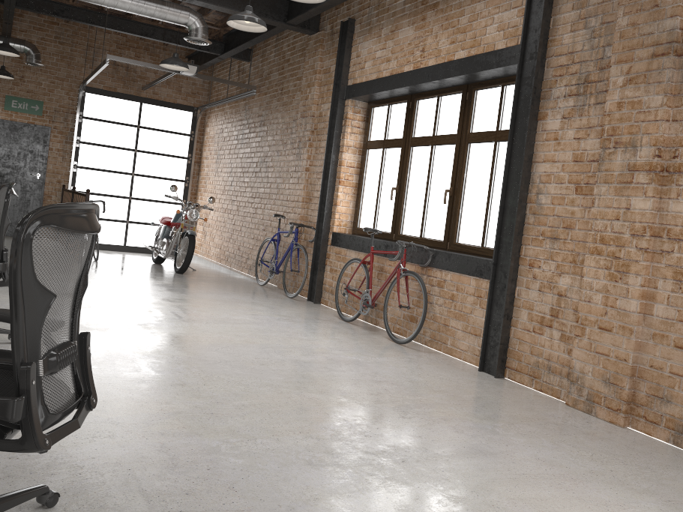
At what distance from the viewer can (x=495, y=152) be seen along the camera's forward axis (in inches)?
237

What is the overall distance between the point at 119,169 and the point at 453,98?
8.46m

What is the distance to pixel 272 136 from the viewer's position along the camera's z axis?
1025 centimetres

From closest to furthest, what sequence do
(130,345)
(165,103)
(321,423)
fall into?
(321,423) < (130,345) < (165,103)

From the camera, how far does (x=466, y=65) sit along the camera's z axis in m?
6.05

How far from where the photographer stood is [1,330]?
4.53m

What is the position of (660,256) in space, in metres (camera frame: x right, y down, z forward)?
(2.02, 0.00, 4.16)

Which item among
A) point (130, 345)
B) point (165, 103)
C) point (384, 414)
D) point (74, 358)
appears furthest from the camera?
point (165, 103)

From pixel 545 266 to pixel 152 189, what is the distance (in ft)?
33.0

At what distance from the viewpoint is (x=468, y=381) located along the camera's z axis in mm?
5054

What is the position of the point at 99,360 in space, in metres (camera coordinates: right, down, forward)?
(-1.58, 0.68, 4.41)

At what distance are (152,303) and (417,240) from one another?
2820 mm

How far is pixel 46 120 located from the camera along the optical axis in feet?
40.6

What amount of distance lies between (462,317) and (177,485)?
363cm

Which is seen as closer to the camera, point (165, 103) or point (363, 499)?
point (363, 499)

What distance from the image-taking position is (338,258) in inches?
315

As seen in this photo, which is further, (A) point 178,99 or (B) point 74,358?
(A) point 178,99

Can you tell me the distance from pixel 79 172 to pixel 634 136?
11.0 meters

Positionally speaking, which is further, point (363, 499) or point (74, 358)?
point (363, 499)

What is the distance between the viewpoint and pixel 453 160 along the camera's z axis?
21.5 feet

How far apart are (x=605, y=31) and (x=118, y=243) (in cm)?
1074

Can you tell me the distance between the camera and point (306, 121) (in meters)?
9.04

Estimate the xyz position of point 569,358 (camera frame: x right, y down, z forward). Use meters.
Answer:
(1.63, 0.74, 4.76)
